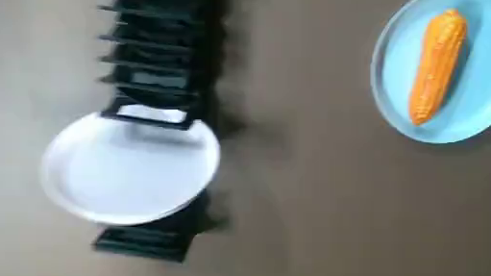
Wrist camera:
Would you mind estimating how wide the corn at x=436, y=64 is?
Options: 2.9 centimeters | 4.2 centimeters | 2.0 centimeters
4.2 centimeters
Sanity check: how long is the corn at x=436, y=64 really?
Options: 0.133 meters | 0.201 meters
0.133 meters
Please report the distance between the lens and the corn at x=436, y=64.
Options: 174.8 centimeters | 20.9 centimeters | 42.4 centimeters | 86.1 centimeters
42.4 centimeters
